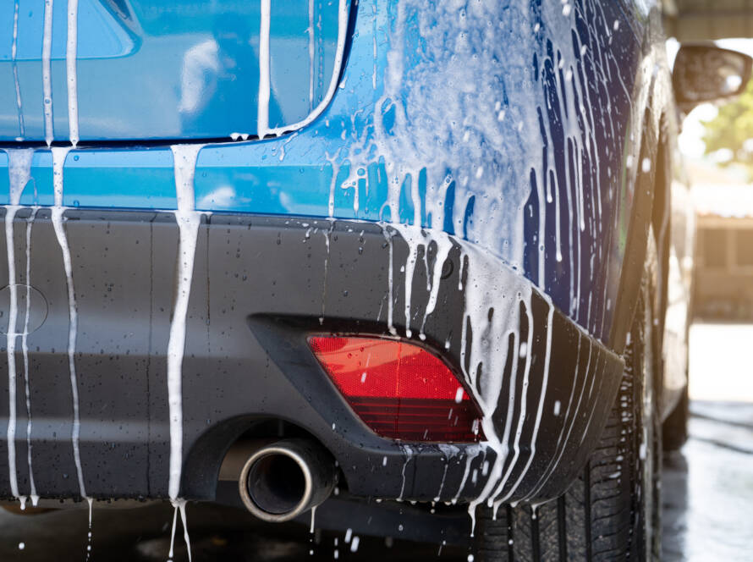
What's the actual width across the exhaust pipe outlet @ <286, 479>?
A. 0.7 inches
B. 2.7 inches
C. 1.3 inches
B.
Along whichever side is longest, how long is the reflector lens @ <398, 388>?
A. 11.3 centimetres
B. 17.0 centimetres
B.
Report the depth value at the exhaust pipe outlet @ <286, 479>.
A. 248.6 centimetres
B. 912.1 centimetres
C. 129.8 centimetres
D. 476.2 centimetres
C.
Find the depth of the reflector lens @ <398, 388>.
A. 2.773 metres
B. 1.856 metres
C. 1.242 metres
C.
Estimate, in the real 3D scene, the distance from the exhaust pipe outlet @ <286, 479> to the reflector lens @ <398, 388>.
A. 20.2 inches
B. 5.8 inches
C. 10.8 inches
B.
